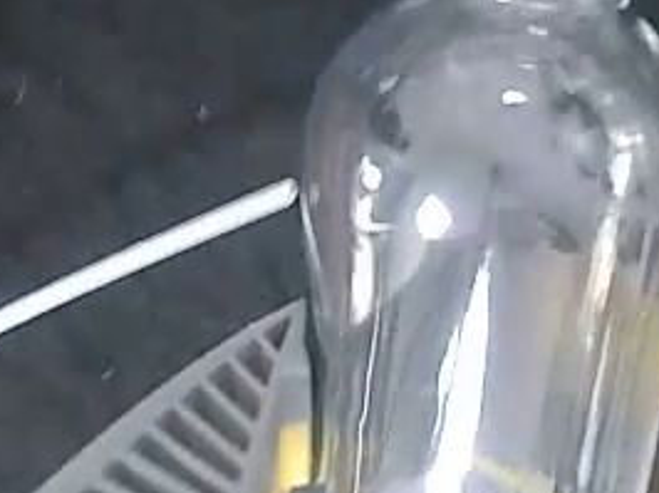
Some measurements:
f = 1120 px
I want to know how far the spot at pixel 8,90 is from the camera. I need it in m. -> 0.194 m
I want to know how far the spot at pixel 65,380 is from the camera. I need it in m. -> 0.210 m
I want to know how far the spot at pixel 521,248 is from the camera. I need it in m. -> 0.105 m
